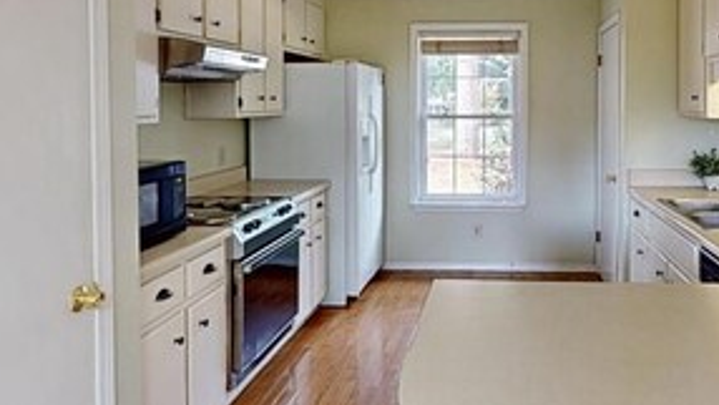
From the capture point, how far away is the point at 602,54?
4866 mm

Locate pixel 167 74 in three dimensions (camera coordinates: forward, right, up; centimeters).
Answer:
(316, -83, 60)

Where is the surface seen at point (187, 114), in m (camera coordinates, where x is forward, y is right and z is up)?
(3.98, -0.93, 0.52)

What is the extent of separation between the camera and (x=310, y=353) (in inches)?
164

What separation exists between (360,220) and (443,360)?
11.5 feet

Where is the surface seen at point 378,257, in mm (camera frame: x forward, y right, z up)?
(5573, 201, -424)

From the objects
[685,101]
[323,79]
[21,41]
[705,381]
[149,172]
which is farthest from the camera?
[323,79]

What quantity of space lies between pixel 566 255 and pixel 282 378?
2679 millimetres

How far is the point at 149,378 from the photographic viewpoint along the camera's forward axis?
2630 mm

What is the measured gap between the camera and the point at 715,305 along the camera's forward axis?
5.56ft

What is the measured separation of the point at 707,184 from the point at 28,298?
345 centimetres

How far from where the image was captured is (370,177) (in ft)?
16.8

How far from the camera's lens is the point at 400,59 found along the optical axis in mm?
5478

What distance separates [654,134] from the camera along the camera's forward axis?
3925 mm

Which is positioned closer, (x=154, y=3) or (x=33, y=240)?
(x=33, y=240)

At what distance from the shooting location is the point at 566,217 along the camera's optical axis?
5377 millimetres

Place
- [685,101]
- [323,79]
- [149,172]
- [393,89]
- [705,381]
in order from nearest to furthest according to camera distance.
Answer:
1. [705,381]
2. [149,172]
3. [685,101]
4. [323,79]
5. [393,89]

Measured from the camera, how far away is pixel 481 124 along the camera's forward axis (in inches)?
216

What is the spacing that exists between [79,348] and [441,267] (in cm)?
391

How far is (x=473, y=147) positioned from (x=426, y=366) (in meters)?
4.25

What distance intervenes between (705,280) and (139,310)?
207cm

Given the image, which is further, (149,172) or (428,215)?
(428,215)

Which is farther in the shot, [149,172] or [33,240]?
[149,172]
